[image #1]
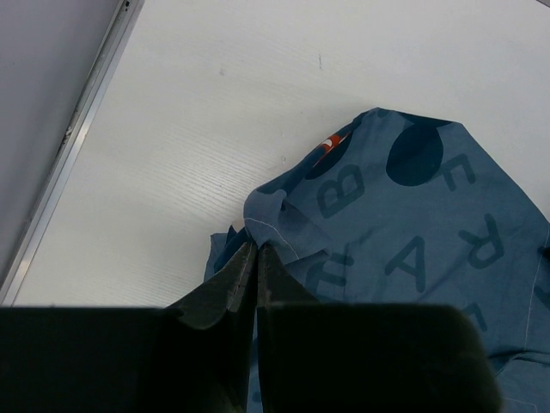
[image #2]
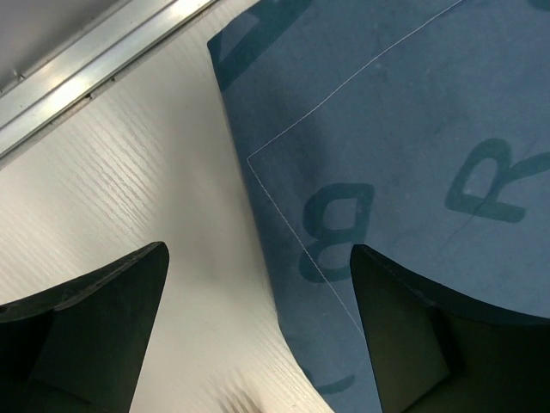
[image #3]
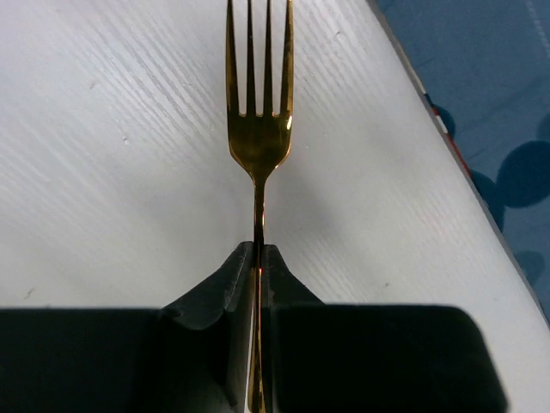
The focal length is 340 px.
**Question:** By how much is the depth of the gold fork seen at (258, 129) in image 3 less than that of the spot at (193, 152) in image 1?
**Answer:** 21.1 cm

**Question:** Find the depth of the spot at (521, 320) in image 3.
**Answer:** 21.0 cm

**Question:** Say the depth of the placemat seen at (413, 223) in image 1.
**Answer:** 37.1 cm

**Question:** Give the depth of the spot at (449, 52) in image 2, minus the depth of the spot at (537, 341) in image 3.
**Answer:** -5.8 cm

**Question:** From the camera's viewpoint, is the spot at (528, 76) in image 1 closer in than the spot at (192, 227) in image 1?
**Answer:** no

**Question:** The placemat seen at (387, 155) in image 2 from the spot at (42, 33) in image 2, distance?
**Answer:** 17.9 cm

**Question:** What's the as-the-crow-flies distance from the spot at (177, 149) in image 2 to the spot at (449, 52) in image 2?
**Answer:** 14.0 cm

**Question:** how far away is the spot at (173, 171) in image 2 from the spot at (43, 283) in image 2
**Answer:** 9.3 cm

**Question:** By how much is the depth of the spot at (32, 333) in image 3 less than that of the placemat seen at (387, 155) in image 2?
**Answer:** 14.2 cm

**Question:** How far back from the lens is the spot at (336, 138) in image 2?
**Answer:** 16.8 cm

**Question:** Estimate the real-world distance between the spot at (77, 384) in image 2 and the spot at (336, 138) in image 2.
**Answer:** 14.2 cm

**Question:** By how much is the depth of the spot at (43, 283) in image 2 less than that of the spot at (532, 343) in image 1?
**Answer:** 21.2 cm

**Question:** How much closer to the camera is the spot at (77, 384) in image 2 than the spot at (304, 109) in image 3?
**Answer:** 6.4 cm

